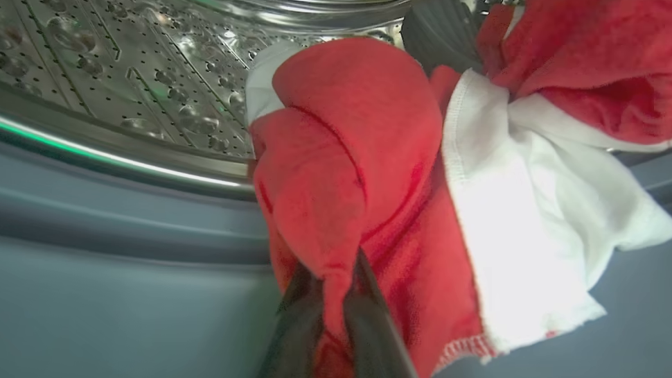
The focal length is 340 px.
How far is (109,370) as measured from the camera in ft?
0.301

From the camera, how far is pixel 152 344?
0.328ft

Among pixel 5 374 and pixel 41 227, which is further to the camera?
pixel 41 227

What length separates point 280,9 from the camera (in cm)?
31.5

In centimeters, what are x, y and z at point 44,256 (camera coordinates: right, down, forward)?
(-6.4, 1.5, 7.1)

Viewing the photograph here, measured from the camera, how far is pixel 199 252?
11.5 cm

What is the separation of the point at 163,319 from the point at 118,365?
0.017 m

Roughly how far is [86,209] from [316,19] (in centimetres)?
28.5

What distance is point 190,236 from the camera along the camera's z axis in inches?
4.49

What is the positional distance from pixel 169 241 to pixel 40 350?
0.147ft

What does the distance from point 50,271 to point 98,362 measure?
0.036 m

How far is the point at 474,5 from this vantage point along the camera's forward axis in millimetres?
306

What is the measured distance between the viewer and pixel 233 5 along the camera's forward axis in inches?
11.87

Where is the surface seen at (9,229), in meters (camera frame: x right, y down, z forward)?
(-0.090, 0.011, 0.089)

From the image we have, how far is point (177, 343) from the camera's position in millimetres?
103
